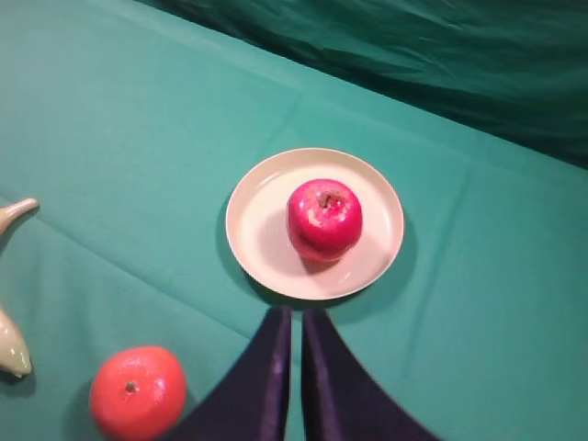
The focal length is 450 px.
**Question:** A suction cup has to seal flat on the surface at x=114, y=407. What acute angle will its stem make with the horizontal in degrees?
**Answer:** 77

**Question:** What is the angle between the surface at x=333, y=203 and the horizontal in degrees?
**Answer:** 5

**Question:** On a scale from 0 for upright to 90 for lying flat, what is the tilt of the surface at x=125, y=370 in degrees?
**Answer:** 80

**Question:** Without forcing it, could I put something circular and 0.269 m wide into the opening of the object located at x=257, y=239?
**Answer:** No.

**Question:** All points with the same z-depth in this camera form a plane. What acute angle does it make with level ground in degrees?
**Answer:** 31

